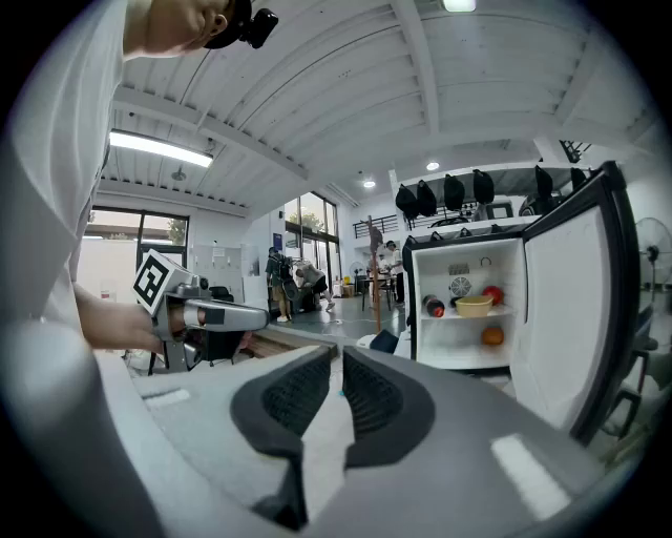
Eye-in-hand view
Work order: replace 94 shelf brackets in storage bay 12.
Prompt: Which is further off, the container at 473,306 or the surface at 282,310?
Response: The surface at 282,310 is deeper.

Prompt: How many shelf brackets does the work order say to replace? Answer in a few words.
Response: 94 shelf brackets

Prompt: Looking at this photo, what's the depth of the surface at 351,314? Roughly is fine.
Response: Roughly 3.4 m.

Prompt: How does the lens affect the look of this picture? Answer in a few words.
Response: Strong fisheye distortion with dark corners

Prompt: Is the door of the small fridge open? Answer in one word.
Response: Yes

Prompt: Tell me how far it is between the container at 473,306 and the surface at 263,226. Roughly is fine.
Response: roughly 4.2 m

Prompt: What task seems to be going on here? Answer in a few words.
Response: Using hand-held grippers near a fridge

